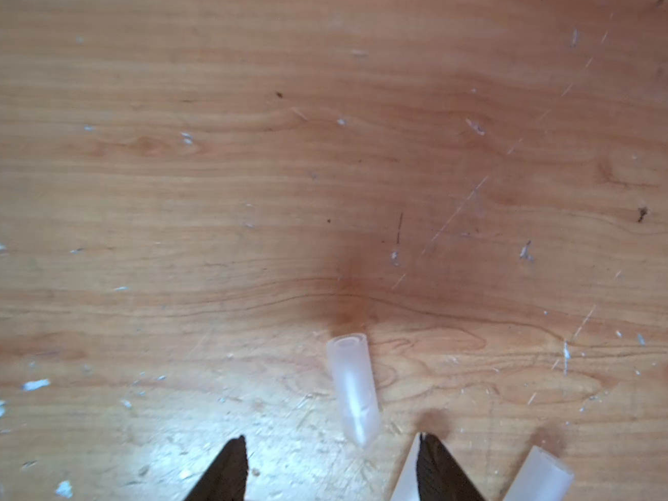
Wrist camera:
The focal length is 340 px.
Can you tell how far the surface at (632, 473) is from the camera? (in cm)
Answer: 14.2 centimetres
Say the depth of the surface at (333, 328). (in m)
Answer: 0.136 metres
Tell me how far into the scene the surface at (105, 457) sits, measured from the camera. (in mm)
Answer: 139 millimetres
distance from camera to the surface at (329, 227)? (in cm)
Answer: 13.3 centimetres
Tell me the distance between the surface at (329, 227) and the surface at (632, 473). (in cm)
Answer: 16.0 centimetres
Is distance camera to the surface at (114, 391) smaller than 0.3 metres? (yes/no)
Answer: Yes
